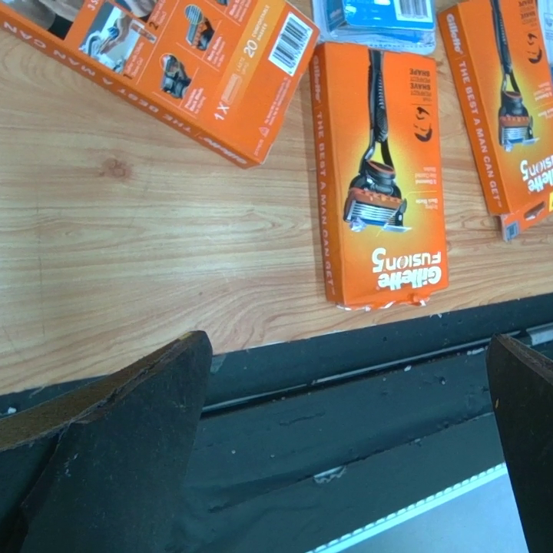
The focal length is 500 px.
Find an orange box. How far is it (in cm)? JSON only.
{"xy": [376, 110], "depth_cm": 34.6}
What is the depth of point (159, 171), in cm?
29.1
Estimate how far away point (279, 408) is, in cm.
34.3
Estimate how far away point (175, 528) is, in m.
0.304
